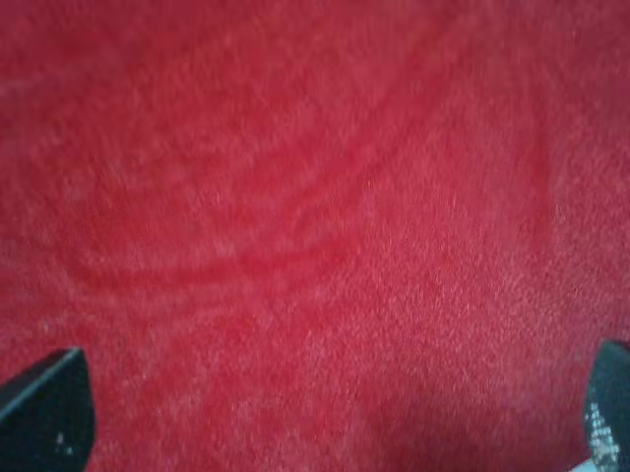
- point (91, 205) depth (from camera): 333 mm.
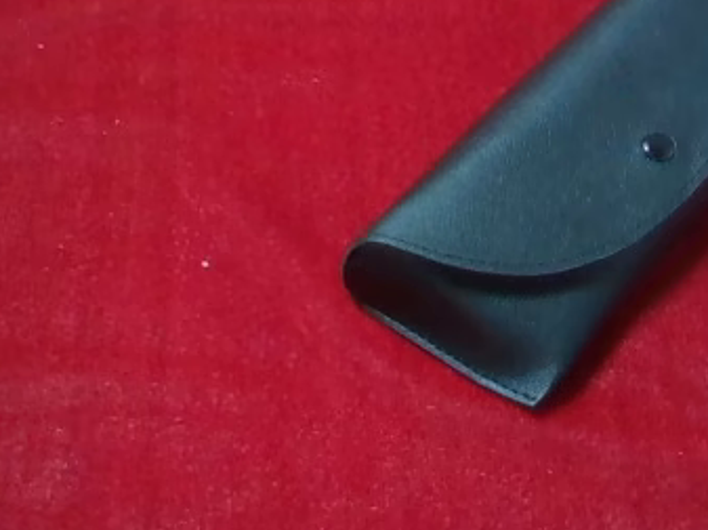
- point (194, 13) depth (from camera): 454 mm.
